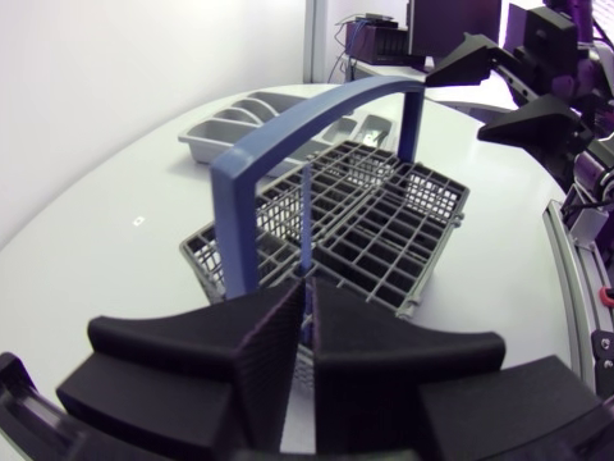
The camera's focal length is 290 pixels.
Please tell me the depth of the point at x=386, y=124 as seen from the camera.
Roughly 22.9 in.
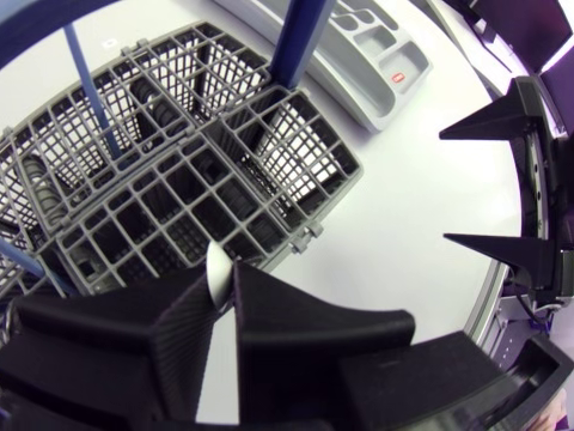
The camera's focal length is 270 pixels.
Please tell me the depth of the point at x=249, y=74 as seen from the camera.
Roughly 5.5 in.
